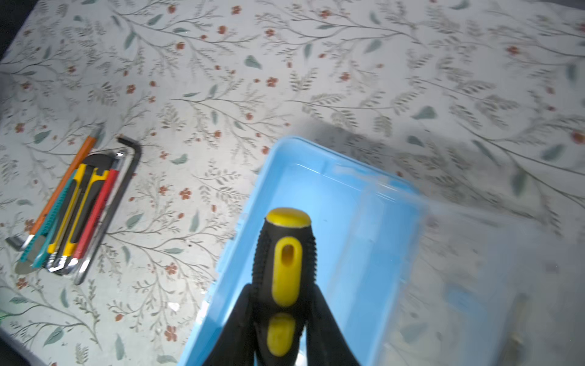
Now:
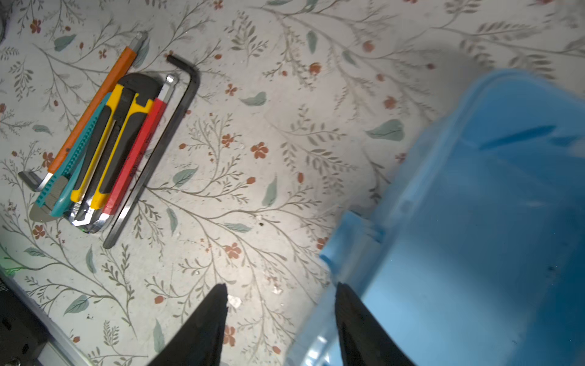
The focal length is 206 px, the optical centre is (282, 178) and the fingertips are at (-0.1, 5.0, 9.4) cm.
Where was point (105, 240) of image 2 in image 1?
[75, 279]
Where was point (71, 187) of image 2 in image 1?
[48, 242]
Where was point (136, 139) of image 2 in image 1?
[96, 199]
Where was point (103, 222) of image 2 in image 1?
[73, 265]
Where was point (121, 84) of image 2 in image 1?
[84, 163]
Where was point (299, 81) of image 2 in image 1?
[207, 143]
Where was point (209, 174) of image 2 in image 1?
[151, 216]
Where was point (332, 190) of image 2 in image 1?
[235, 213]
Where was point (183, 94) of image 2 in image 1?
[130, 162]
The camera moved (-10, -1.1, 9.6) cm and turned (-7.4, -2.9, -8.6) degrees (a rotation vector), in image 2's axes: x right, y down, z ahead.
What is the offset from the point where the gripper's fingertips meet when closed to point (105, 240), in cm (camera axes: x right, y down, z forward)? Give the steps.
Same point in image 1: (75, 279)
Lens distortion: small, but non-square pixels can throw off triangulation
Depth by eye ≈ 21.4 cm
Right of the camera ≈ -18.4 cm
Down from the camera ≈ 6.1 cm
From the fingertips = (right, down, depth) − fingertips = (-18.4, 6.1, 21.4) − (-0.1, 5.0, 9.4) = (-18.3, 1.1, 12.0) cm
Between the fingers? no
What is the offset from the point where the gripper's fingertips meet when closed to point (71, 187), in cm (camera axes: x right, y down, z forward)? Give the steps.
Same point in image 1: (48, 242)
Lens distortion: small
Without the rotation = (48, 242) rotated by (7.4, 2.9, 8.6) degrees = (70, 179)
Disparity in y = 179 − 187 = -8 px, too small to triangulate
Depth by eye ≈ 22.0 cm
Right of the camera = (x − centre x) × depth ÷ focal length = (71 − 282) × 22.0 ÷ 206 = -22.5 cm
Down from the camera = (y − centre y) × depth ÷ focal length = (187 − 178) × 22.0 ÷ 206 = 1.0 cm
From the fingertips = (right, down, depth) − fingertips = (-22.5, 1.0, 22.0) − (-0.1, 5.0, 9.4) = (-22.4, -4.0, 12.6) cm
Between the fingers? no
